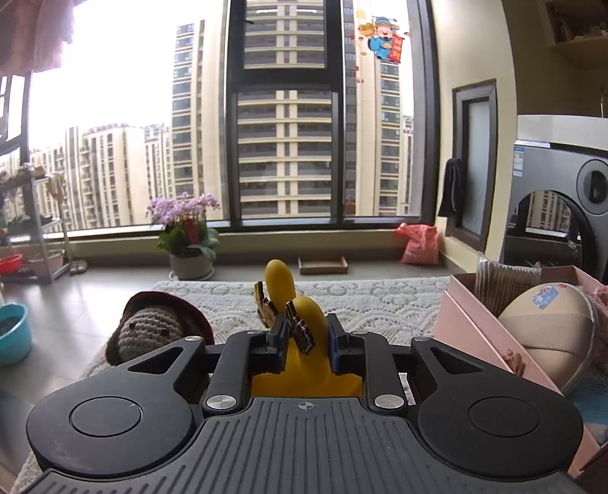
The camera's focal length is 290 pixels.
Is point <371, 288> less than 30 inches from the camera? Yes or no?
Yes
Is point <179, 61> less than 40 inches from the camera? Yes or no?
No
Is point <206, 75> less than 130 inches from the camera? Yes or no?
Yes
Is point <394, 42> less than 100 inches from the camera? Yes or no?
Yes
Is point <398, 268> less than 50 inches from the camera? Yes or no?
No
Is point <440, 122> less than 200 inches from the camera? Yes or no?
Yes
